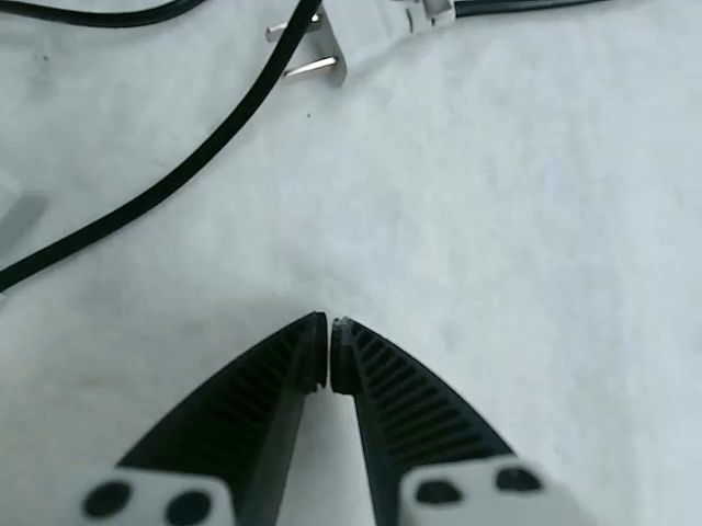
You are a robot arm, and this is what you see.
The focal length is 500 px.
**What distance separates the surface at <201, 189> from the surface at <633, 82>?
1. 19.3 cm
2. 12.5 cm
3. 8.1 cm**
2

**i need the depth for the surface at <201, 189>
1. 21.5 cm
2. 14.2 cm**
2

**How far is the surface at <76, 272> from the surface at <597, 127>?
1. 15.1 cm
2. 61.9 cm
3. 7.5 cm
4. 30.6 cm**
1

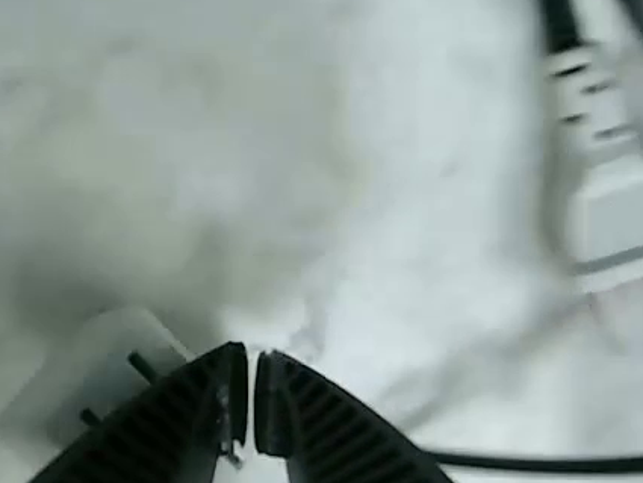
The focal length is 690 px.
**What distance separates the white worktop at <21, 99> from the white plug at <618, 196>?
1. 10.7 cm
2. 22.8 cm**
1

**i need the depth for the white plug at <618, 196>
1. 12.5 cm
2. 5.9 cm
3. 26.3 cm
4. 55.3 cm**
1

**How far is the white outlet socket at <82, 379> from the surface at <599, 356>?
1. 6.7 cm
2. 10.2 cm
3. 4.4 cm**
2

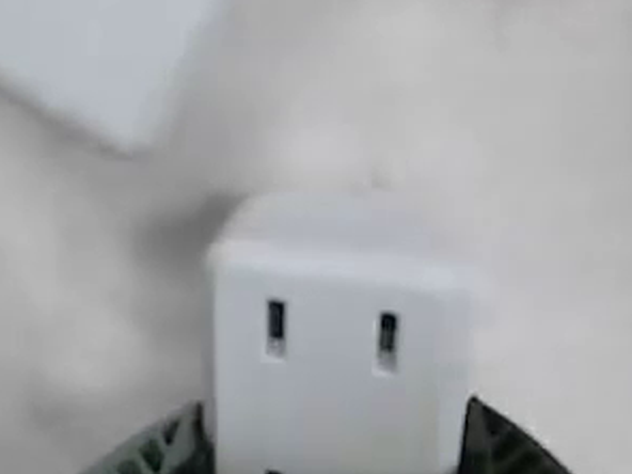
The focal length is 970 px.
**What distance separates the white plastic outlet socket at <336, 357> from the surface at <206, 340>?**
1.5 cm

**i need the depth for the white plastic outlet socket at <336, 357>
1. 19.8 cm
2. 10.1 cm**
2

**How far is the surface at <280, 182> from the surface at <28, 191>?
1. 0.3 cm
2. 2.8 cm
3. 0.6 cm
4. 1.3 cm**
2

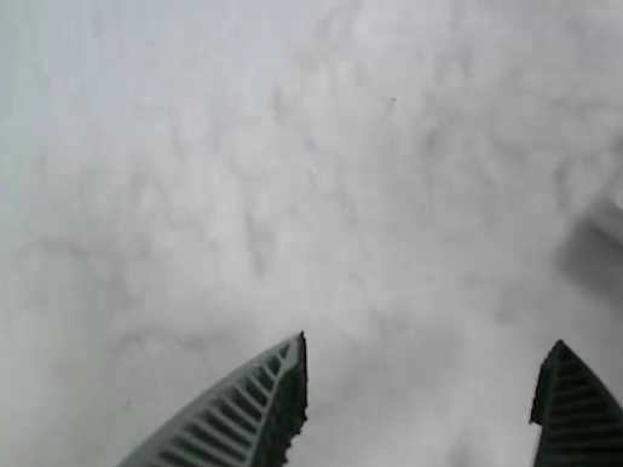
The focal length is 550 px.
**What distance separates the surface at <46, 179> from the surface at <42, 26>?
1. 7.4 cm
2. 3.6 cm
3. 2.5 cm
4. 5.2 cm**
4

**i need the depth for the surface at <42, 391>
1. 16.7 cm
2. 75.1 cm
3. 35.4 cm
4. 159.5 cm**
1

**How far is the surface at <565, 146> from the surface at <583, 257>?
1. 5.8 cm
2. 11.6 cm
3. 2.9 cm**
3

